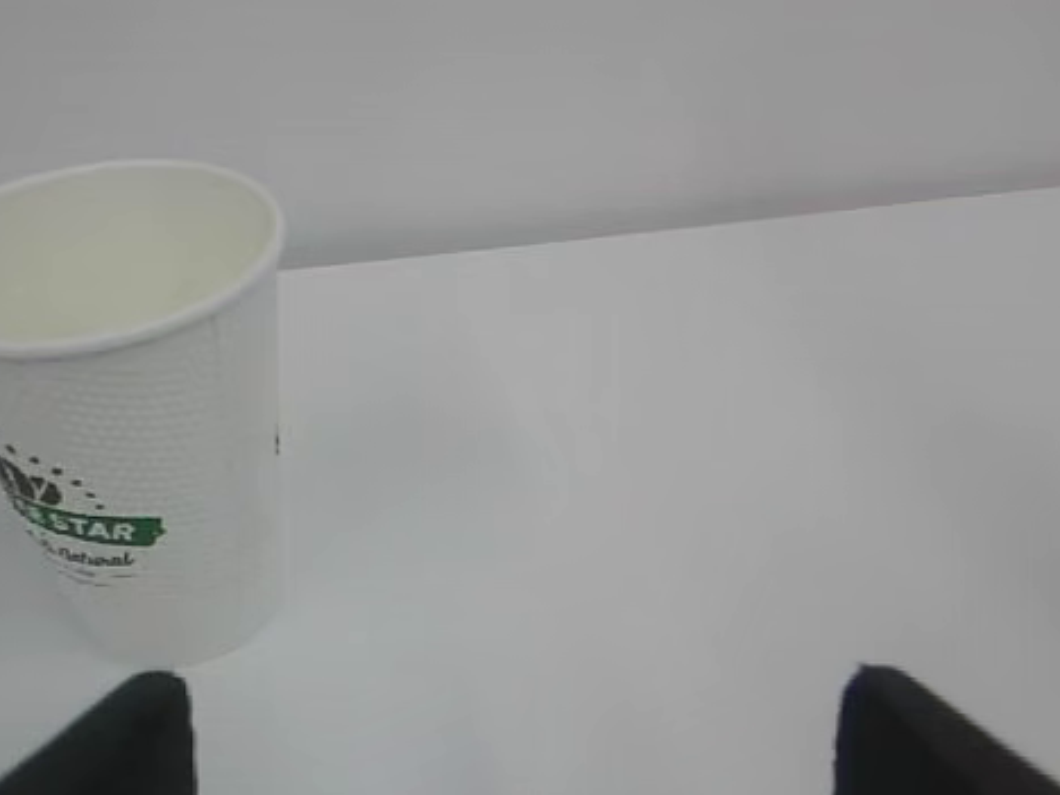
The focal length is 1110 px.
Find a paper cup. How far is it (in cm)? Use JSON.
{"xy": [121, 406], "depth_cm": 24.0}
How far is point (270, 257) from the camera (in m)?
0.25
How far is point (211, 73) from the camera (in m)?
0.44
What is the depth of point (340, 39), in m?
0.44
